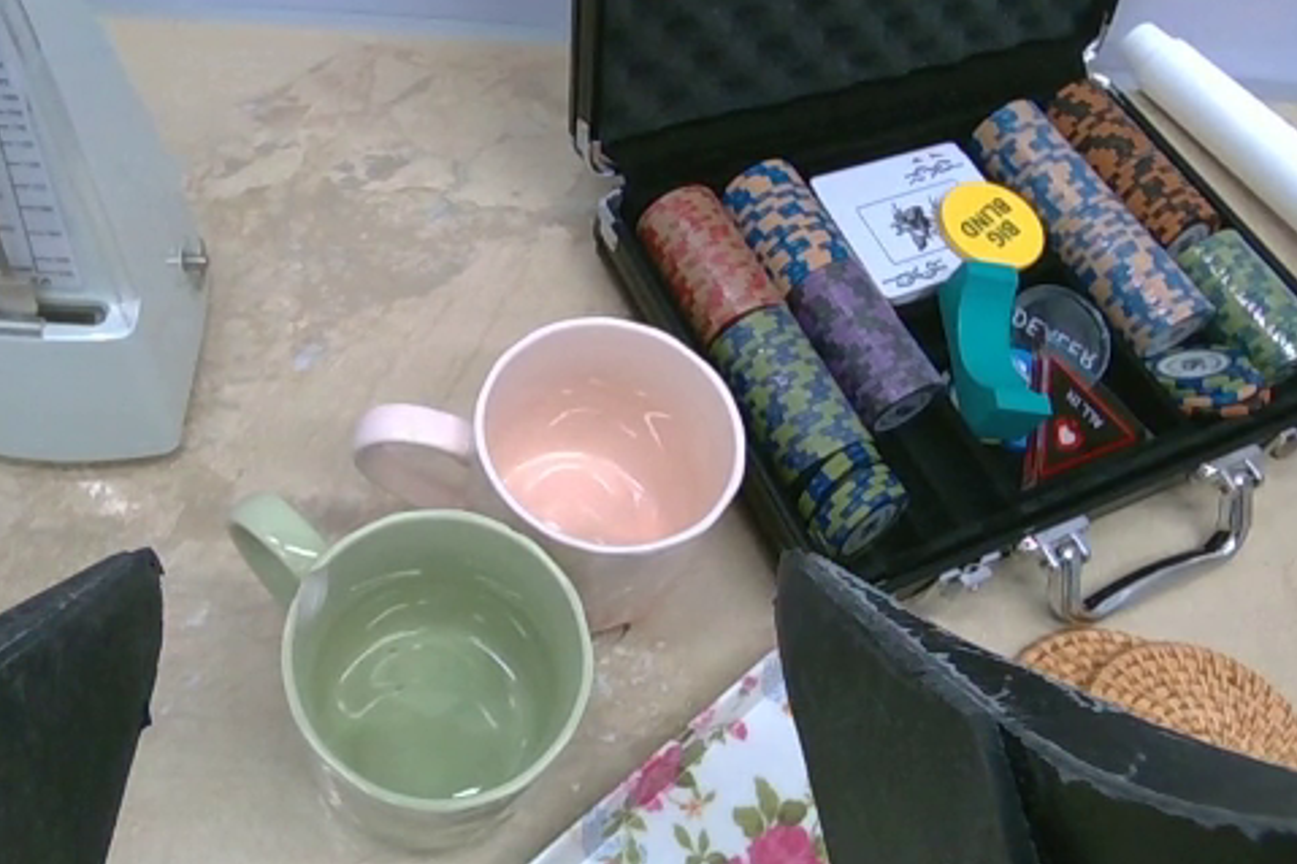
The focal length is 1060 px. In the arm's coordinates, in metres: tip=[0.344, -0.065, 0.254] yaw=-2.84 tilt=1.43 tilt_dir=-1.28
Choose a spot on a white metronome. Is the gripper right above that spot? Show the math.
White metronome: pixel (47, 245)
Spot straight below the gripper: (430, 820)
Offset right in the picture ≈ -0.132 m
Offset up in the picture ≈ 0.171 m
Picture right, in the arm's axes = (cos(yaw), sin(yaw)) = (cos(-2.84), sin(-2.84)) = (-0.955, -0.297)
Picture up, in the arm's axes = (-sin(yaw), cos(yaw)) = (0.297, -0.955)
Move = offset right × picture right + offset up × picture up = -0.132 × (-0.955, -0.297) + 0.171 × (0.297, -0.955) = (0.177, -0.124) m
New position = tip + move = (0.344, -0.065) + (0.177, -0.124) = (0.521, -0.189) m
Length of the move = √(0.177² + (-0.124)²) = 0.216 m
Lined up (within 0.02 m)? 0.216 ≥ 0.02, so no
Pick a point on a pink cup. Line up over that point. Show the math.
Pink cup: pixel (599, 440)
Spot straight below the gripper: (430, 820)
Offset right in the picture ≈ 0.061 m
Offset up in the picture ≈ 0.152 m
Picture right, in the arm's axes = (cos(yaw), sin(yaw)) = (cos(-2.84), sin(-2.84)) = (-0.955, -0.297)
Picture up, in the arm's axes = (-sin(yaw), cos(yaw)) = (0.297, -0.955)
Move = offset right × picture right + offset up × picture up = 0.061 × (-0.955, -0.297) + 0.152 × (0.297, -0.955) = (-0.013, -0.163) m
New position = tip + move = (0.344, -0.065) + (-0.013, -0.163) = (0.331, -0.228) m
Length of the move = √((-0.013)² + (-0.163)²) = 0.164 m
Lined up to begin with (within 0.02 m)? 0.164 ≥ 0.02, so no
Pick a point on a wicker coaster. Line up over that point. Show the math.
Wicker coaster: pixel (1200, 692)
Spot straight below the gripper: (430, 820)
Offset right in the picture ≈ 0.291 m
Offset up in the picture ≈ 0.063 m
Picture right, in the arm's axes = (cos(yaw), sin(yaw)) = (cos(-2.84), sin(-2.84)) = (-0.955, -0.297)
Picture up, in the arm's axes = (-sin(yaw), cos(yaw)) = (0.297, -0.955)
Move = offset right × picture right + offset up × picture up = 0.291 × (-0.955, -0.297) + 0.063 × (0.297, -0.955) = (-0.259, -0.147) m
New position = tip + move = (0.344, -0.065) + (-0.259, -0.147) = (0.085, -0.212) m
Length of the move = √((-0.259)² + (-0.147)²) = 0.298 m
Lined up to begin with (within 0.02 m)? 0.298 ≥ 0.02, so no
